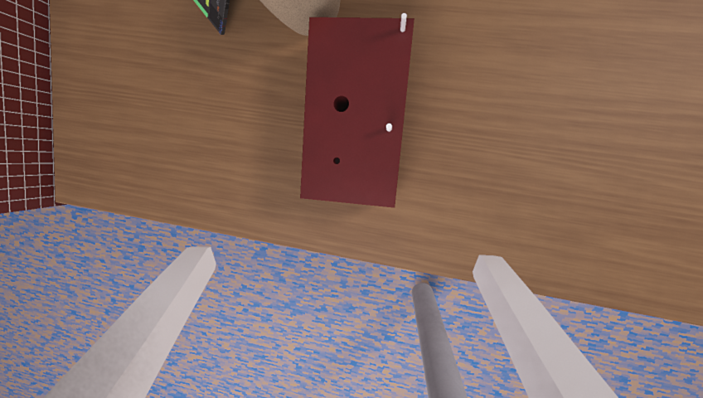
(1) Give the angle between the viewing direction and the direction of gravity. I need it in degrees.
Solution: around 11°
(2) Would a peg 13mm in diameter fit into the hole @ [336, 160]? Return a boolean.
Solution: false
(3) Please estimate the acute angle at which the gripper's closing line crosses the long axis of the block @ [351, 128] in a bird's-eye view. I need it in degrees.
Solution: around 88°
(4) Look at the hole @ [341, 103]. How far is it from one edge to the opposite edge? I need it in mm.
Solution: around 18mm
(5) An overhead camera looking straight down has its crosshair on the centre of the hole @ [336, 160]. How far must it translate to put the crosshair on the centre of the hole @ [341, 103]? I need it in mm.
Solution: around 63mm
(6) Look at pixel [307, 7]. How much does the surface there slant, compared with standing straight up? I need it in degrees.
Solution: around 2°
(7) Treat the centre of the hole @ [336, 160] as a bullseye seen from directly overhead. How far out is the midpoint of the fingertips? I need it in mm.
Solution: around 58mm
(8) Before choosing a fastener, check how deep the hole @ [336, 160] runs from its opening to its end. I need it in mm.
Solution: around 10mm
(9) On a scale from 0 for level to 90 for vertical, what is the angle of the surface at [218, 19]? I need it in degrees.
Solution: around 41°
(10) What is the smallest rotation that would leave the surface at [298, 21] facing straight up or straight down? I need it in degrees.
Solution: around 85°
